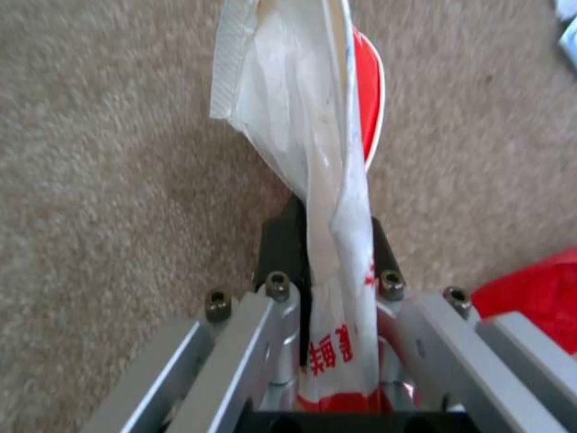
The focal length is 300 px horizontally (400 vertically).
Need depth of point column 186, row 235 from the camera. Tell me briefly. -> The depth at point column 186, row 235 is 6.1 inches.
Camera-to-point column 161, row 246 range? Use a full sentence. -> Seen from the camera, point column 161, row 246 lies at a depth of 5.9 inches.
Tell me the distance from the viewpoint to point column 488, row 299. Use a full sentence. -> In camera coordinates, point column 488, row 299 has a depth of 6.7 inches.
